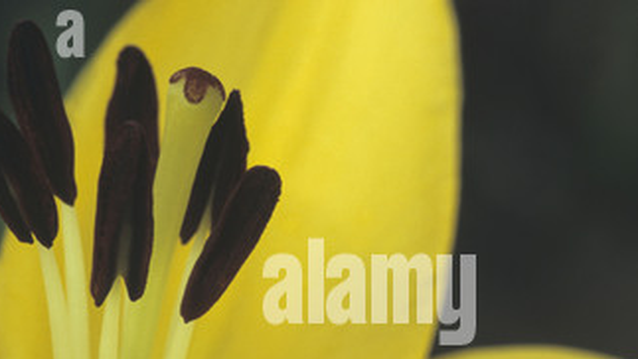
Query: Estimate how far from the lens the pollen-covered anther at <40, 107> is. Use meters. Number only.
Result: 0.252
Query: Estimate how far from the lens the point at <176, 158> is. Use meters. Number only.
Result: 0.256
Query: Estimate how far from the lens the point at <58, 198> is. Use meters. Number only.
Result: 0.262
